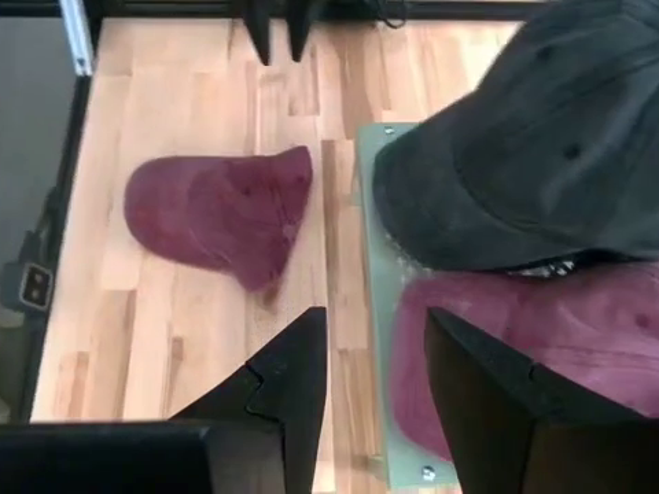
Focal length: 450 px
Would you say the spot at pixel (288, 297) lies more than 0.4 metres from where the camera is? Yes
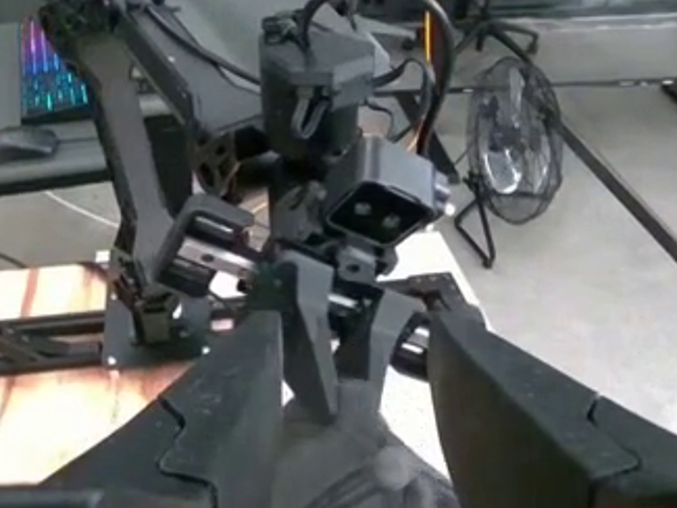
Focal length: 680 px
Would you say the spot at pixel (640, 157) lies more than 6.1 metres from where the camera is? No
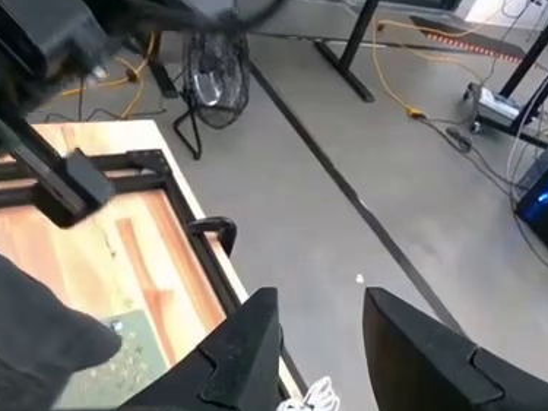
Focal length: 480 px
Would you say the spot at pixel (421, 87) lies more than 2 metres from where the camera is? Yes
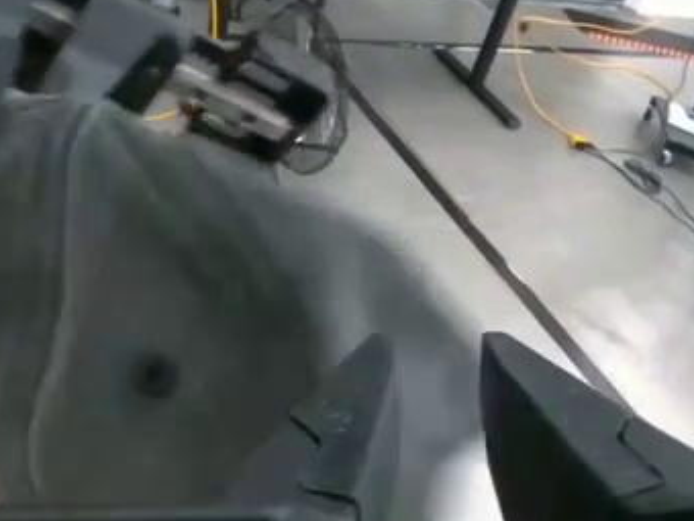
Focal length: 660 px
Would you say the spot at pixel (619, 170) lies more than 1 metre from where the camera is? Yes
